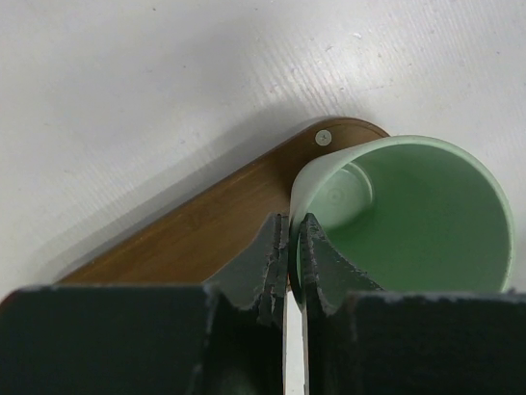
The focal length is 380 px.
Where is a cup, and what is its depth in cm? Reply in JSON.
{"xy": [408, 207], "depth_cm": 20.8}
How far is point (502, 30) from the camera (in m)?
0.293
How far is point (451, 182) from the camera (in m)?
0.164
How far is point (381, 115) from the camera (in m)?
0.295
